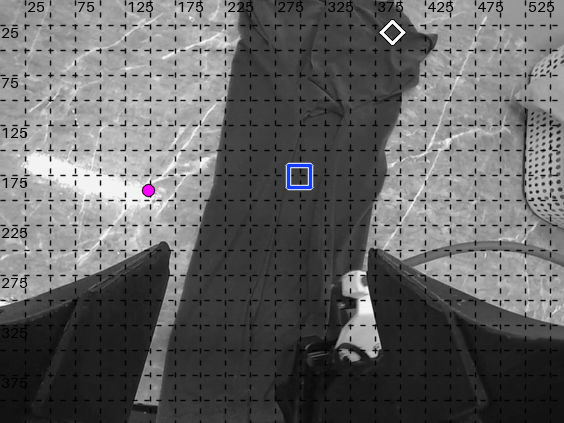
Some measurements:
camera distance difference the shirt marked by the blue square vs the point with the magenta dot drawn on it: 57 mm
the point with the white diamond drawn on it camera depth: 506 mm
